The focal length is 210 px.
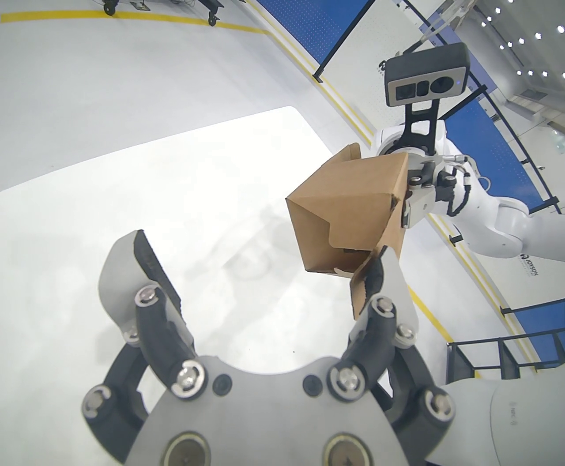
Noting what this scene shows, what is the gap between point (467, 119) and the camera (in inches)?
82.23

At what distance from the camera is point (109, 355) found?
0.216 metres

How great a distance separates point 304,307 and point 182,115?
1.336 meters

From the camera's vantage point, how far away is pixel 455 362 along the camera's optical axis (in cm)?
158.6

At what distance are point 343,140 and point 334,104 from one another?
703mm

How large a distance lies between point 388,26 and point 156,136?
274.6 centimetres

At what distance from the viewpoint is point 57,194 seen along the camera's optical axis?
248 millimetres

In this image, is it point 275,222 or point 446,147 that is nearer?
point 446,147

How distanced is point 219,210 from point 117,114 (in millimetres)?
1096

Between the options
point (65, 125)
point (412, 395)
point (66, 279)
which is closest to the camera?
point (412, 395)

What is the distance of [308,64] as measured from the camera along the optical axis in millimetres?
2721

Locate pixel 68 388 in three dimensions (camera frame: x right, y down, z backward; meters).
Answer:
(-0.198, 0.149, -0.186)

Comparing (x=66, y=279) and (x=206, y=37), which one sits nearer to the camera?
(x=66, y=279)

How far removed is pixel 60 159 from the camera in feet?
2.620

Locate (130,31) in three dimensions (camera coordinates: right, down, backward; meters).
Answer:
(-0.954, -1.398, -1.307)

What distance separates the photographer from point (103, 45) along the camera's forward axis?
114.1 cm

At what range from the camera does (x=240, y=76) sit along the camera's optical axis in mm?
1771

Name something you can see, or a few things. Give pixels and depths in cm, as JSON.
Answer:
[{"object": "carton", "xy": [348, 213], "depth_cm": 14.6}, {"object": "tabletop", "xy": [155, 199], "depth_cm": 31.8}]
